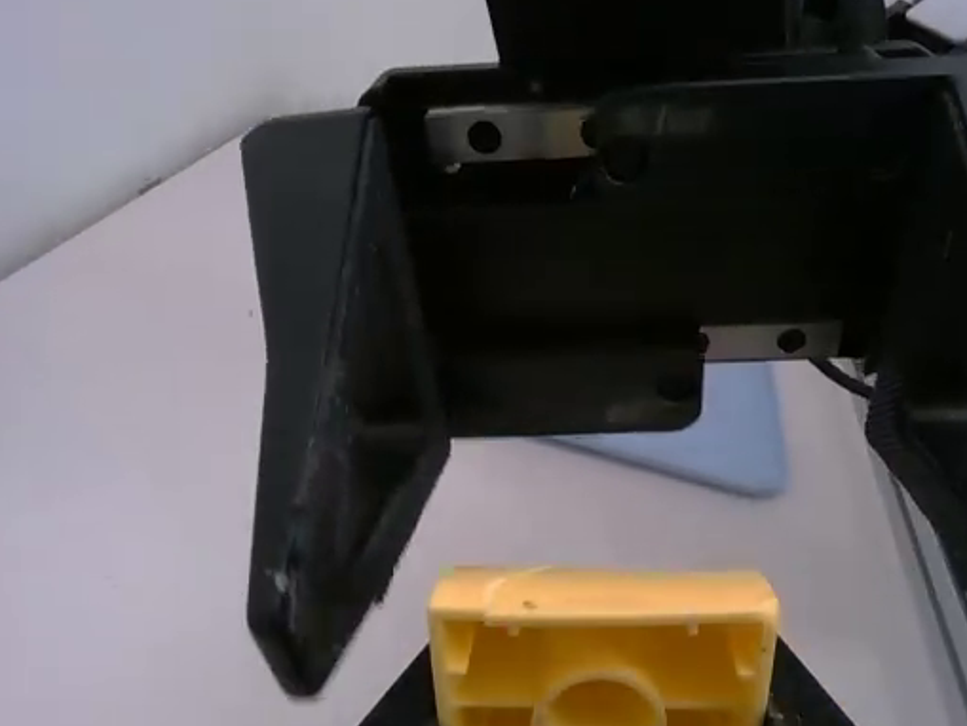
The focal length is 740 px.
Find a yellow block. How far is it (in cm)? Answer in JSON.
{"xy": [605, 595], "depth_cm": 6.8}
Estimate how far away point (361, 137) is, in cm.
10.5
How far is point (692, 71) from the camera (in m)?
0.12
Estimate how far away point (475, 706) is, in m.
0.07
